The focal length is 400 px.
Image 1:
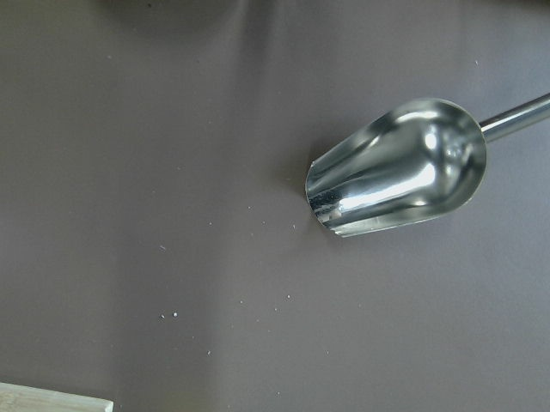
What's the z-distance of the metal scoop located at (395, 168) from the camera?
Roughly 13.3 inches.
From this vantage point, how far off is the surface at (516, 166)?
Roughly 14.6 inches.
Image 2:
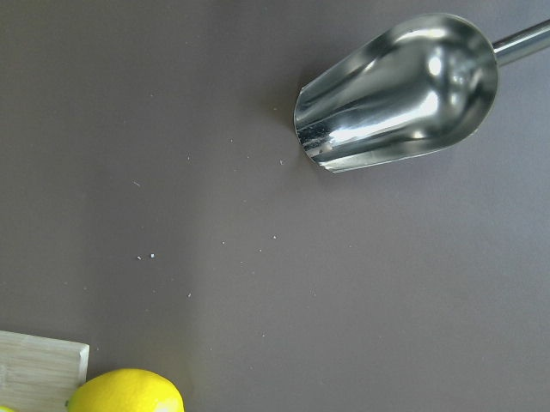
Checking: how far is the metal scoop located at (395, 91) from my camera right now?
Around 11.9 inches.
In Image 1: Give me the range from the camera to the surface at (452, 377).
Estimated at 14.5 inches.
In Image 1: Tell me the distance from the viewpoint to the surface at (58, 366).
About 13.9 inches.
